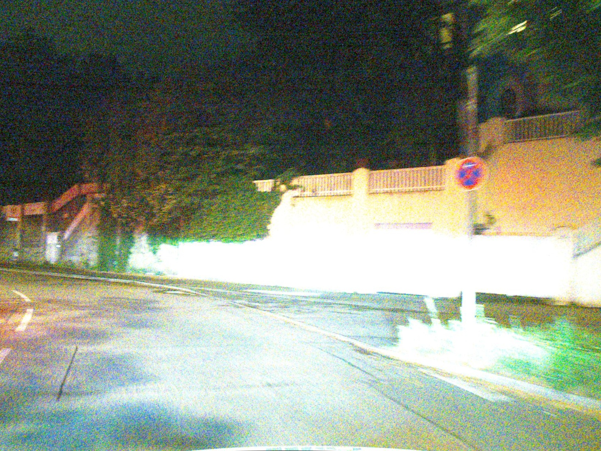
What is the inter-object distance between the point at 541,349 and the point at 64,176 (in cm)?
3406

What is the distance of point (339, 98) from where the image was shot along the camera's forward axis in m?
21.8

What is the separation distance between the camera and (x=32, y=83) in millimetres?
37802

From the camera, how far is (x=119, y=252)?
28288 mm

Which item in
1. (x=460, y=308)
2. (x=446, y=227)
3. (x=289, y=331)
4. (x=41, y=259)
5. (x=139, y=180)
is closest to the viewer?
(x=289, y=331)

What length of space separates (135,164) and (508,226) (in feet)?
50.8

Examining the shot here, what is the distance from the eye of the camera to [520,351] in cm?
654

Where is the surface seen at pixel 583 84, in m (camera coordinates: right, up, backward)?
(2.87, 1.36, -6.24)

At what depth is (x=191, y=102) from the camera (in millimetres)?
24244

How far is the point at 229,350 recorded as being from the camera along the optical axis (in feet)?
27.3

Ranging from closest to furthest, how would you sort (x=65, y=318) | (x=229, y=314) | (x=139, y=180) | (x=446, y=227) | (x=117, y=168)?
(x=65, y=318) → (x=229, y=314) → (x=446, y=227) → (x=139, y=180) → (x=117, y=168)

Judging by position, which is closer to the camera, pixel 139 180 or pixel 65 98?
pixel 139 180

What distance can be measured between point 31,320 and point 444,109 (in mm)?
13171

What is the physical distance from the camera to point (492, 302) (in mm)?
16454

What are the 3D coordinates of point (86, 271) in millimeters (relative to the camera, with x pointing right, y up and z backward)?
(-10800, -2223, -30392)

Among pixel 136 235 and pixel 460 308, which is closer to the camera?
pixel 460 308

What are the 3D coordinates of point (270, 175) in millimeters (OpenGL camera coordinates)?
(-1205, 1914, -24284)

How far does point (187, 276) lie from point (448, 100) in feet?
39.8

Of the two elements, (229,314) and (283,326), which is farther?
(229,314)

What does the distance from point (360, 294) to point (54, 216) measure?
2249cm

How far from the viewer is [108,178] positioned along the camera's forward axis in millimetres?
28324

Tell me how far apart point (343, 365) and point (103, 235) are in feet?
78.6

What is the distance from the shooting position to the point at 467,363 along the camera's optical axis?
7.12 metres
